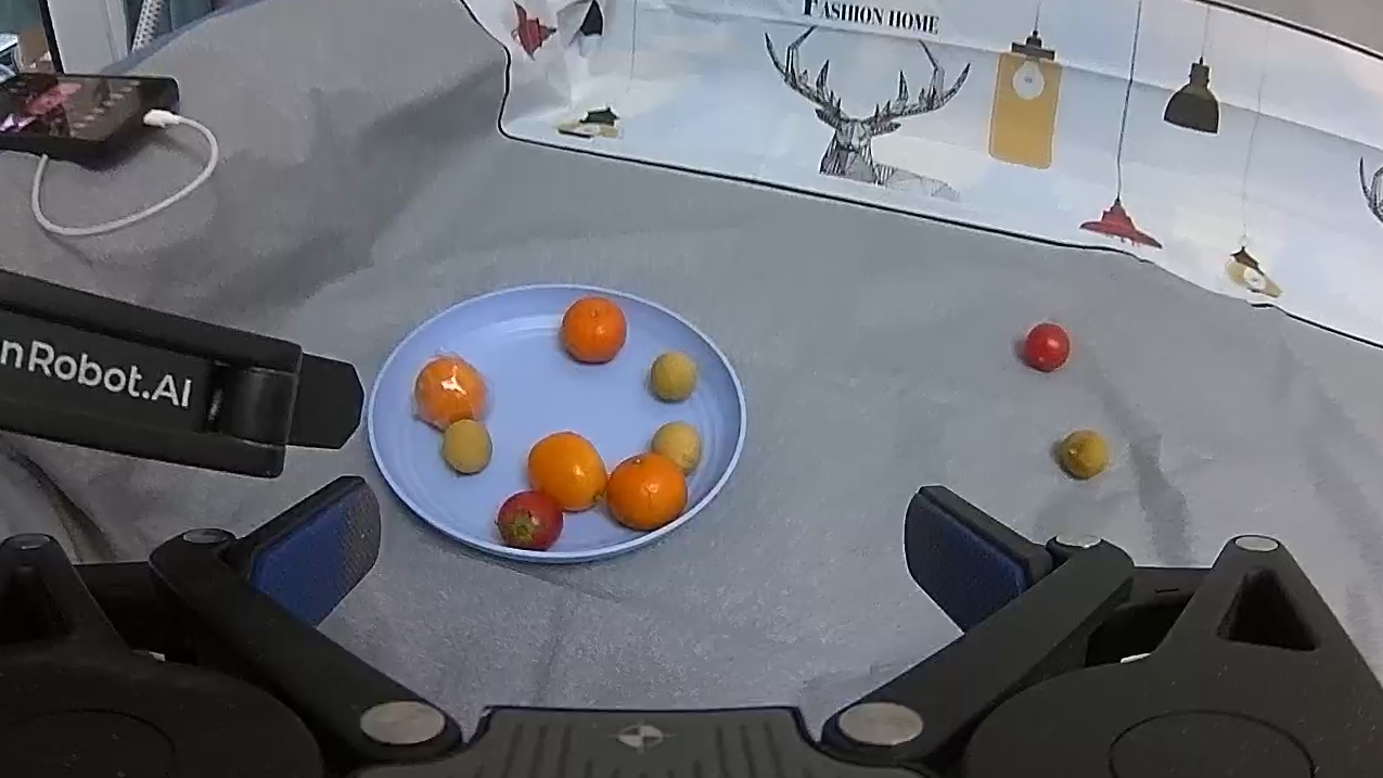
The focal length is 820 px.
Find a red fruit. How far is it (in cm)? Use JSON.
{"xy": [533, 517], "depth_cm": 35.6}
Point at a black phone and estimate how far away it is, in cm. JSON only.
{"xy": [56, 115], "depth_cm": 36.0}
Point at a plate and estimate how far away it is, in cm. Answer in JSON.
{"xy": [509, 330], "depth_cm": 48.6}
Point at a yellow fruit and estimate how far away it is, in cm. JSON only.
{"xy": [678, 438], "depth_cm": 40.3}
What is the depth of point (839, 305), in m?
0.534
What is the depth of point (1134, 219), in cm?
62.3
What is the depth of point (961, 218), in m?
0.618
